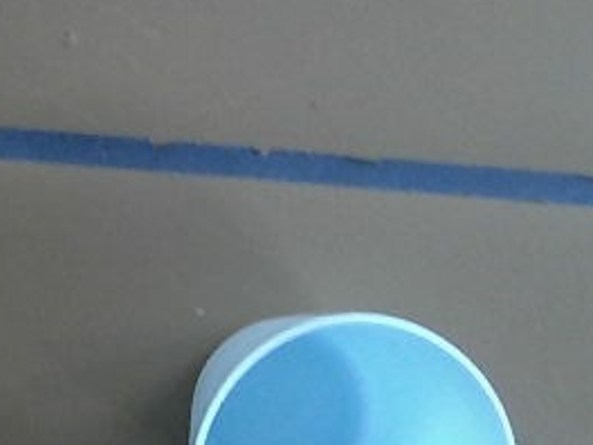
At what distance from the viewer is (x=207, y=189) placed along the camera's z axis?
30.9 cm

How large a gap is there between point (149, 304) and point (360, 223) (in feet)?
0.223

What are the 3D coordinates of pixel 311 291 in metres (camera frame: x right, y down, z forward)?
(0.004, 0.021, 0.317)

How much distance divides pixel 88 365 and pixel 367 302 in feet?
0.281

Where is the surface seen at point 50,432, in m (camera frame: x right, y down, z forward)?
(-0.072, 0.062, 0.302)

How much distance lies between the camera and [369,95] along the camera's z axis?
1.045 ft

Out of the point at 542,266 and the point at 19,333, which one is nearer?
the point at 19,333

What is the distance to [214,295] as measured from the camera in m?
0.311

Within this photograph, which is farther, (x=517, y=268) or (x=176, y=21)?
(x=517, y=268)

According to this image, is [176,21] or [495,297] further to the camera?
[495,297]

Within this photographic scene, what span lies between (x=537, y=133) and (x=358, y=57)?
60 mm

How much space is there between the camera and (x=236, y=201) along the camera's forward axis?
1.021ft

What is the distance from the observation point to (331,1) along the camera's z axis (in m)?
0.315

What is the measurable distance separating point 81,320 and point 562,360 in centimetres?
14.8

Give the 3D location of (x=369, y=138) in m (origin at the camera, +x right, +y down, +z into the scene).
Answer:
(0.022, -0.025, 0.319)

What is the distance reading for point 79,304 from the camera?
0.302 meters

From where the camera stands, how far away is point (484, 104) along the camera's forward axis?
32.6 cm

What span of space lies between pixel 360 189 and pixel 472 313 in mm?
51

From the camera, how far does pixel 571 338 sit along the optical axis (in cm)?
33.5

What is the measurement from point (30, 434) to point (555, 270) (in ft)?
0.546

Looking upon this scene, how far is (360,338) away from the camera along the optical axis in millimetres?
313
